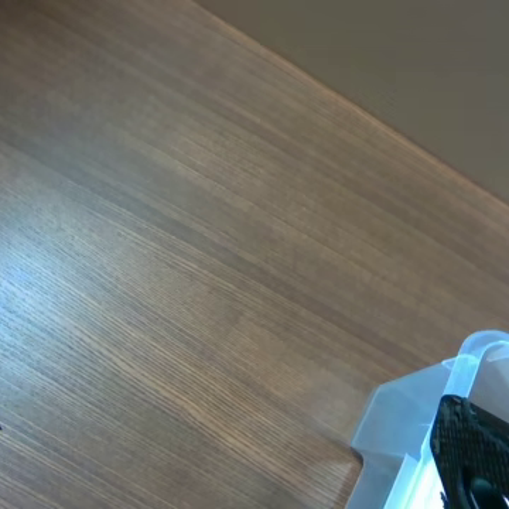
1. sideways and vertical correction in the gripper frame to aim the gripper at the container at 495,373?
18.8 centimetres right, 13.5 centimetres down.
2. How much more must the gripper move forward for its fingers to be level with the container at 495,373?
17.1 centimetres.
